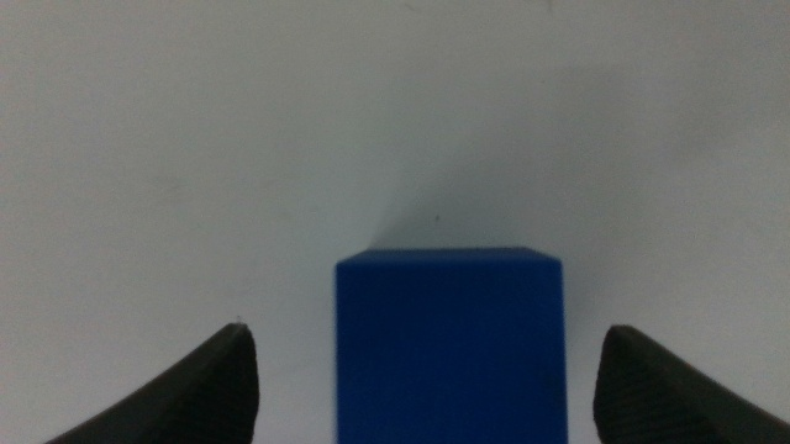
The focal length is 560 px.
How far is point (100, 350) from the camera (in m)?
0.177
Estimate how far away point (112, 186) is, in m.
0.176
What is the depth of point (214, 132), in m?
0.174
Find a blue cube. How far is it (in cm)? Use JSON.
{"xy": [451, 328], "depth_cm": 12.3}
